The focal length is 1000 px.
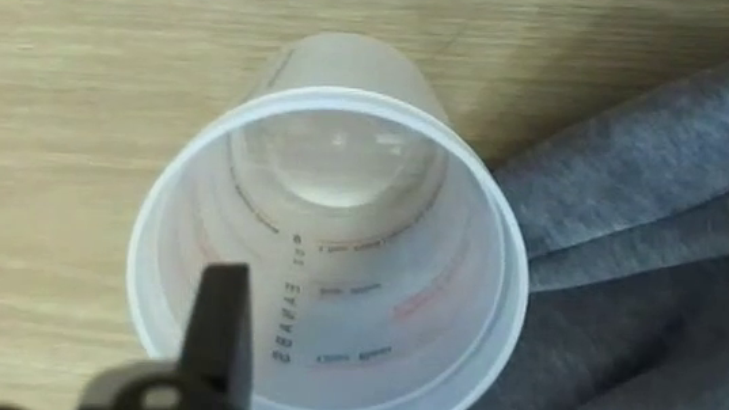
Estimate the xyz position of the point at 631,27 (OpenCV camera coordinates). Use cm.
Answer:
(8.4, -5.6, 31.7)

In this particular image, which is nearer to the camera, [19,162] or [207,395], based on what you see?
[207,395]

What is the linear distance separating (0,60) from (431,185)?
0.147 meters

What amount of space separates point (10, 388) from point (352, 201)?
0.505 ft

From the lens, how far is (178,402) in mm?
113

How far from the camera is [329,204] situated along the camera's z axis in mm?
337

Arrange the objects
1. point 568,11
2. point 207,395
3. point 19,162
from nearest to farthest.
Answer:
point 207,395 → point 568,11 → point 19,162

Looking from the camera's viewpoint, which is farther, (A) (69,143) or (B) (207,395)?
(A) (69,143)

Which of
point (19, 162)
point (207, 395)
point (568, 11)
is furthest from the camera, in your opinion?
point (19, 162)

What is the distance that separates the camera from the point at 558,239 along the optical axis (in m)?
0.323

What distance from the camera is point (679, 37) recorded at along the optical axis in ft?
1.042

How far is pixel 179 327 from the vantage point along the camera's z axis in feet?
0.678

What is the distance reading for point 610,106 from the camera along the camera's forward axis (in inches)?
12.90

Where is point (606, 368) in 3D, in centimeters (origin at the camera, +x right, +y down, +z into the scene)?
(8.4, 5.7, 35.2)

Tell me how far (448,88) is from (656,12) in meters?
0.069

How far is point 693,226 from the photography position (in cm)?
30.9

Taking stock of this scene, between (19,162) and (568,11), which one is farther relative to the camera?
(19,162)

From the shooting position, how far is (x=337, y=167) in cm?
33.5

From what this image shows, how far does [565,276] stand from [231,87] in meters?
0.126

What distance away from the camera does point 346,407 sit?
0.760ft

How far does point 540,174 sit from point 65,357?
188mm

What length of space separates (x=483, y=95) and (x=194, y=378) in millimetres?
222

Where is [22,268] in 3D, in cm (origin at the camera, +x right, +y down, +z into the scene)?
(-12.3, 2.3, 35.5)
